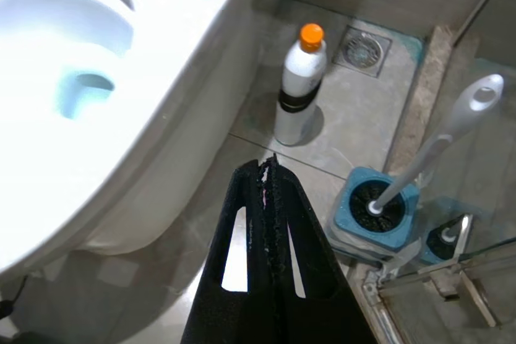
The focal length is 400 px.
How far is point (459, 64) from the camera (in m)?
0.768
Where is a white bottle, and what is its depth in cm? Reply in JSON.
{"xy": [303, 68], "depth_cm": 57.8}
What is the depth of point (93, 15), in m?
0.518
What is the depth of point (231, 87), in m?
0.717
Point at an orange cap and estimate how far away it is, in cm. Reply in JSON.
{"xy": [311, 34], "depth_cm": 55.3}
